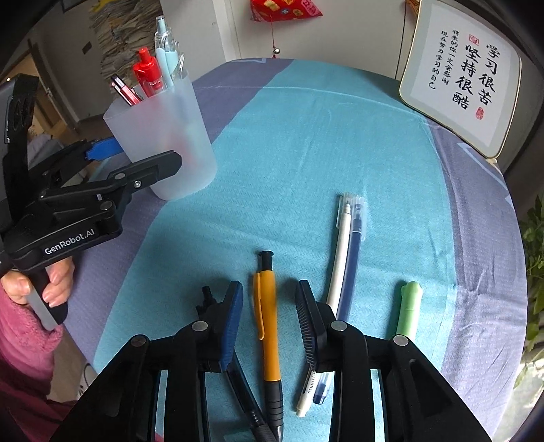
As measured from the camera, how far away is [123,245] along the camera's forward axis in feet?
0.51

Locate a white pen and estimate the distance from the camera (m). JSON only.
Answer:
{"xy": [337, 269], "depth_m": 0.124}

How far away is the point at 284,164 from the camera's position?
17.9 cm

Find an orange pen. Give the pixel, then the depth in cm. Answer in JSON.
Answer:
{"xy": [269, 326], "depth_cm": 11.2}

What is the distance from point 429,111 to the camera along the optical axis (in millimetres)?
204

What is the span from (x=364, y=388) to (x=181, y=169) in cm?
17.0

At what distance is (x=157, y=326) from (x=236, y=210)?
105 millimetres

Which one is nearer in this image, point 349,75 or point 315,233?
point 315,233

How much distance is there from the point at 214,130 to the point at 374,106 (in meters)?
0.21

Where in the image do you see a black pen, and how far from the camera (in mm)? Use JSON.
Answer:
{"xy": [245, 391], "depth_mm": 94}

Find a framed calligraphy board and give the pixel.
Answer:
[462, 78]

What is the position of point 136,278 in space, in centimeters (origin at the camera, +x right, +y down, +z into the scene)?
(-10.6, 3.7, 13.8)

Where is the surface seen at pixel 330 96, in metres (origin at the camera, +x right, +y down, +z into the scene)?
(0.083, -0.189, 0.238)

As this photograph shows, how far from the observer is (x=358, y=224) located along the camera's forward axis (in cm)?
13.6

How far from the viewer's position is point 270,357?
10.4cm

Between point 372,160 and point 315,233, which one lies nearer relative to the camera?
point 315,233

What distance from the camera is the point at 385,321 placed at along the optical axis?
109 millimetres

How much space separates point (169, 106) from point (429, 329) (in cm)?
22.3

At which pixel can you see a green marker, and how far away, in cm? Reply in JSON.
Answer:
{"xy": [408, 309], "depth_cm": 10.2}

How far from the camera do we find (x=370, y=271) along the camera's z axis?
0.13 metres

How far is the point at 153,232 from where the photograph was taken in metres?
0.16

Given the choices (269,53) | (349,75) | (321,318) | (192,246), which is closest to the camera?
(321,318)
